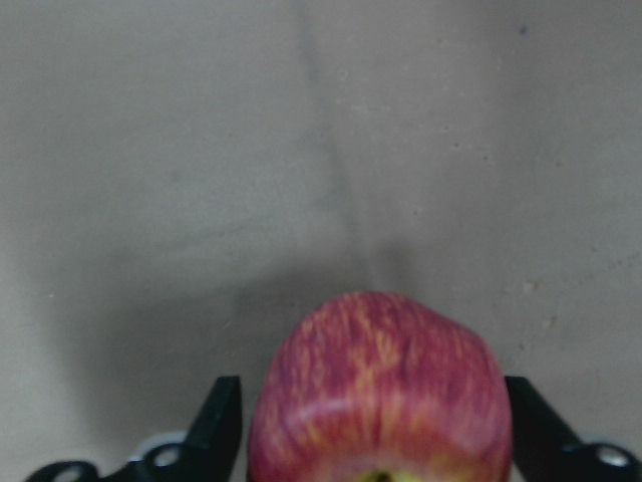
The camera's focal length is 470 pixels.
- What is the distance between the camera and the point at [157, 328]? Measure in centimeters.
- 16.2 centimeters
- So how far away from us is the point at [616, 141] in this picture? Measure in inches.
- 5.5 inches
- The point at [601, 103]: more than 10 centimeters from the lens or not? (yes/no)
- yes
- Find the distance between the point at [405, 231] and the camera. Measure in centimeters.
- 14.9 centimeters
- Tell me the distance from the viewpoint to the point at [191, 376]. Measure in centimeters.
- 16.5 centimeters
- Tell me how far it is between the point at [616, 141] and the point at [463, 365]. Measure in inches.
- 3.4 inches
